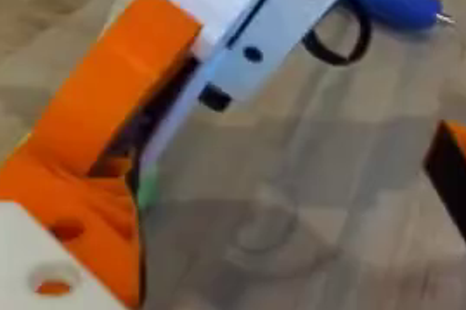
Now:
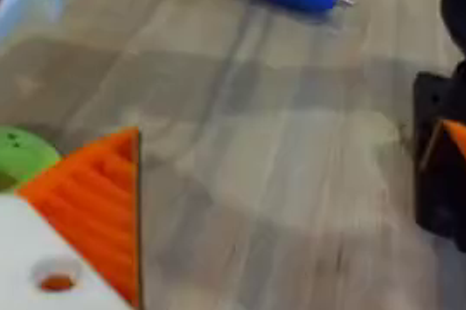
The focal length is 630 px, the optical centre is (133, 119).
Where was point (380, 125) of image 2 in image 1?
out of view
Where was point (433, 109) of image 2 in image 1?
out of view
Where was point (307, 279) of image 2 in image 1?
[390, 294]
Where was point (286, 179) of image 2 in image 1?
[373, 193]
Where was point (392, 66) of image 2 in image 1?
out of view
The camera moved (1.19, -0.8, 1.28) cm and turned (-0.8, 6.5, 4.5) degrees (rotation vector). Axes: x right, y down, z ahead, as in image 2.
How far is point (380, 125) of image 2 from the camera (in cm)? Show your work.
Match in image 1: out of view, so can't triangulate
Depth by eye ~ 50.0 cm
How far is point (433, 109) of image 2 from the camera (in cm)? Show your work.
Match in image 1: out of view, so can't triangulate
Depth by eye ~ 49.4 cm
